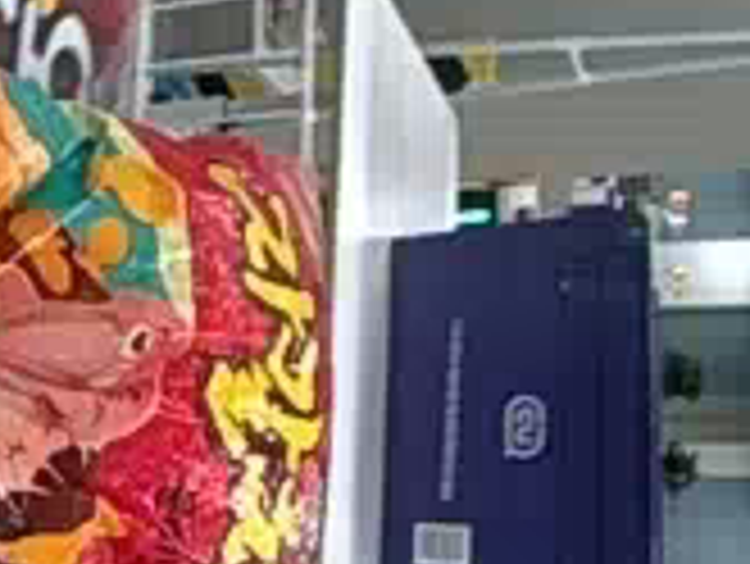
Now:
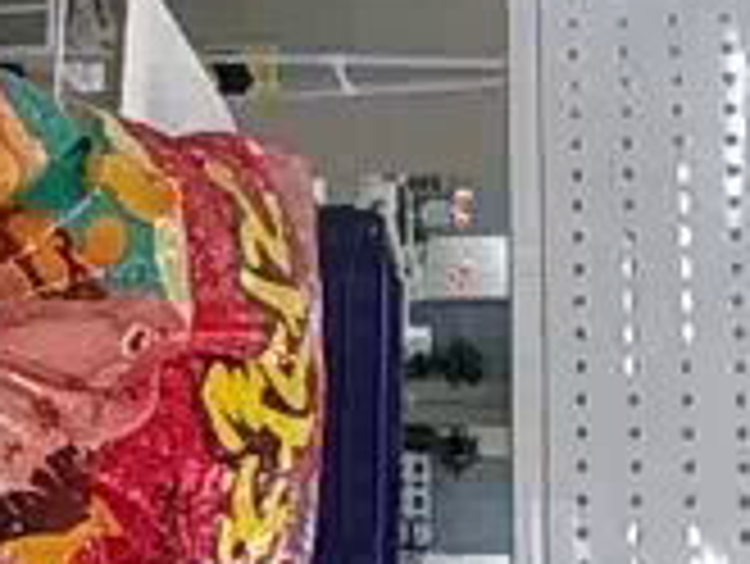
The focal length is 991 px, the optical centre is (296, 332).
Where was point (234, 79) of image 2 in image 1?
[451, 75]
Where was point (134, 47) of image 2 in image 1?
[354, 46]
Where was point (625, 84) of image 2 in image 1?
out of view
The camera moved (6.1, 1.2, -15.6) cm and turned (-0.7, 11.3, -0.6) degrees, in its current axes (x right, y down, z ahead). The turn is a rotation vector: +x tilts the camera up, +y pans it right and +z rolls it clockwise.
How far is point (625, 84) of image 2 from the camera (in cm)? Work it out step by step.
Same point in image 1: out of view, so can't triangulate
Estimated depth: about 50.4 cm
